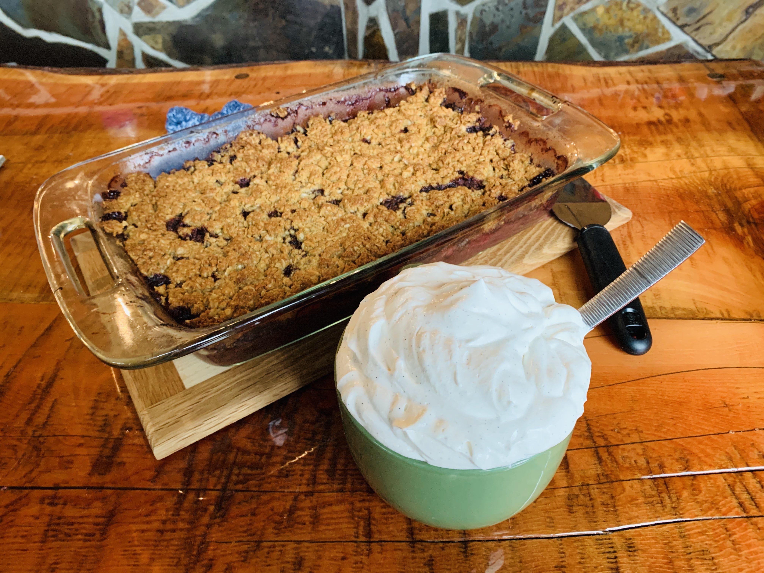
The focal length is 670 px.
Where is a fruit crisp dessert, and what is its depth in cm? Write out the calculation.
Pixel: (308, 205)
Edges: (128, 254), (513, 144)
Size in the image = sqrt((513 - 128)**2 + (254 - 144)**2) = 400 px
Actual size ~ 27.6 cm
Distance from the camera = focal length * actual size / size in the image = 670 * 27.6 / 400 = 46.2 cm
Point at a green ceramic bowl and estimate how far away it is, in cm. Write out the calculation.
Pixel: (447, 484)
Edges: (353, 458), (538, 495)
Size in the image = sqrt((538 - 353)**2 + (495 - 458)**2) = 189 px
Actual size ~ 8.7 cm
Distance from the camera = focal length * actual size / size in the image = 670 * 8.7 / 189 = 30.8 cm
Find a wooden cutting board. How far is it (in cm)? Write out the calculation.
Pixel: (281, 370)
Edges: (132, 397), (629, 218)
Size in the image = sqrt((629 - 132)**2 + (397 - 218)**2) = 528 px
Actual size ~ 31.2 cm
Distance from the camera = focal length * actual size / size in the image = 670 * 31.2 / 528 = 39.6 cm
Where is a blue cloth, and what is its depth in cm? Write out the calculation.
Pixel: (196, 118)
Edges: (164, 123), (250, 105)
Size in the image = sqrt((250 - 164)**2 + (123 - 105)**2) = 88 px
Actual size ~ 7.5 cm
Distance from the camera = focal length * actual size / size in the image = 670 * 7.5 / 88 = 57.1 cm
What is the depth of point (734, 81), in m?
0.655
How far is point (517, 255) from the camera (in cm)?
46.6
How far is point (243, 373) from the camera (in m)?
0.398
